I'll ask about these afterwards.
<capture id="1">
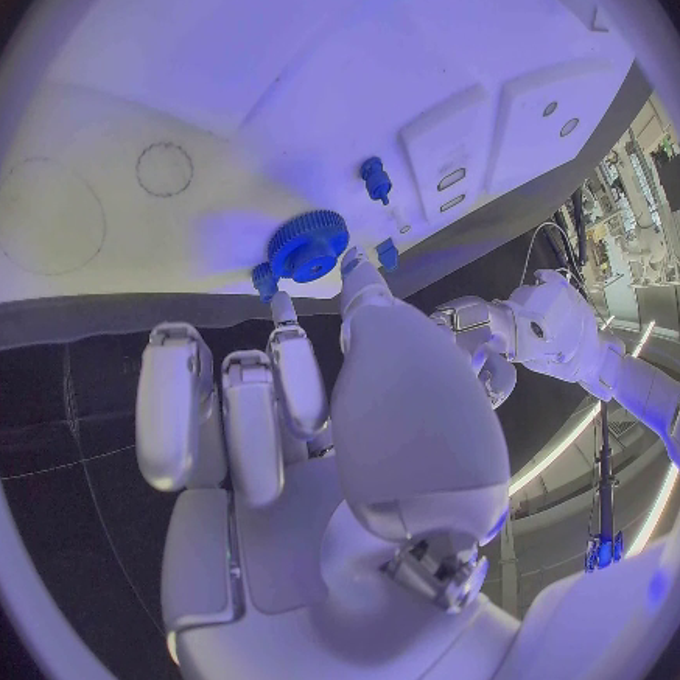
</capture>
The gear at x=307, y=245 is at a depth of 5 inches.
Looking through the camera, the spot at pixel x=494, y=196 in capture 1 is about 7 inches away.
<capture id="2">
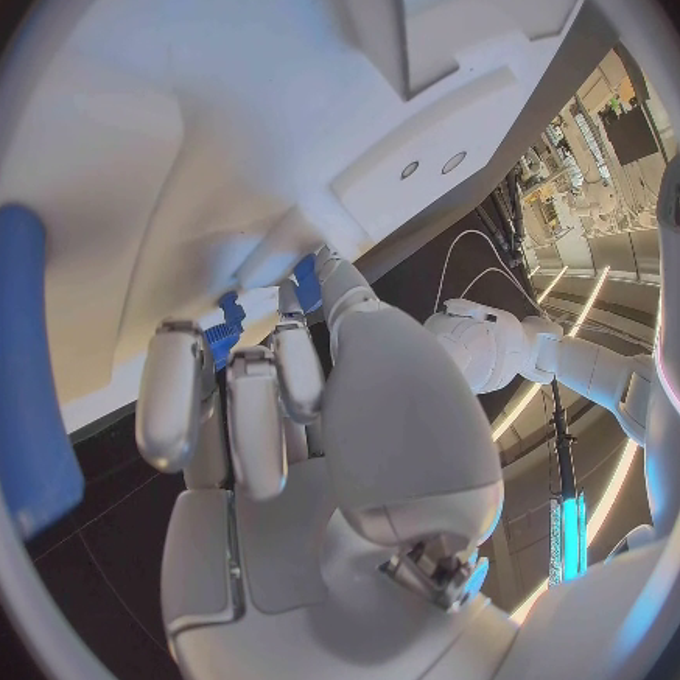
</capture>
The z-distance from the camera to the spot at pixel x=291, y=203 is 3 inches.
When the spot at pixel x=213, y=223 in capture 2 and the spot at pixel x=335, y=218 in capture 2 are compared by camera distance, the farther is the spot at pixel x=335, y=218 in capture 2.
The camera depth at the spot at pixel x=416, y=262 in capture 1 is 13 inches.
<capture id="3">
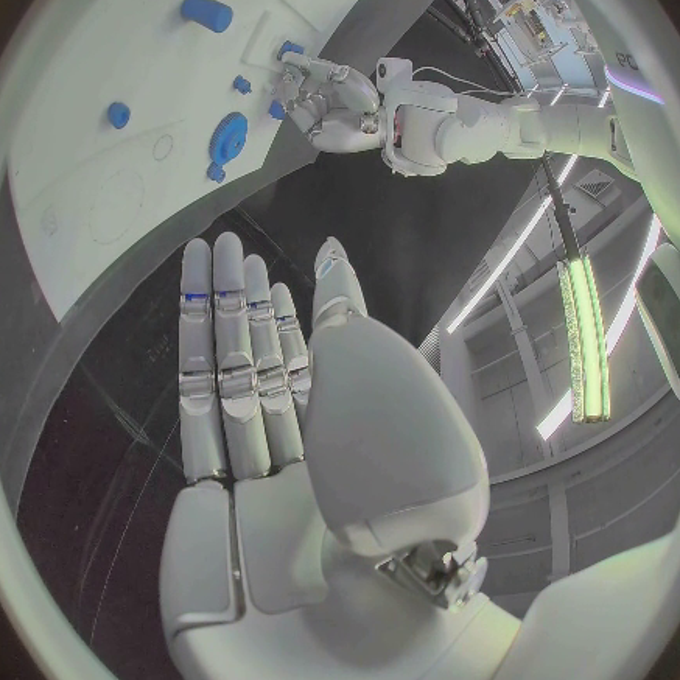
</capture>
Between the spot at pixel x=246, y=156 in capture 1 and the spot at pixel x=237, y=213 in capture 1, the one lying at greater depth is the spot at pixel x=237, y=213 in capture 1.
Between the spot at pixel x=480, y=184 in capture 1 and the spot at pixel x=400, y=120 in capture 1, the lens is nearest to the spot at pixel x=400, y=120 in capture 1.
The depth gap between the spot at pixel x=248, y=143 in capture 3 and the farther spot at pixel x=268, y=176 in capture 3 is 7 inches.
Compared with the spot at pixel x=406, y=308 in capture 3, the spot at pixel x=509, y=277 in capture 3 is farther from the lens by 42 inches.
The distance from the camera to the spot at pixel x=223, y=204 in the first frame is 3 inches.
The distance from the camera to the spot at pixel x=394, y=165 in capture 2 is 4 inches.
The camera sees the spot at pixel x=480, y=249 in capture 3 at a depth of 45 inches.
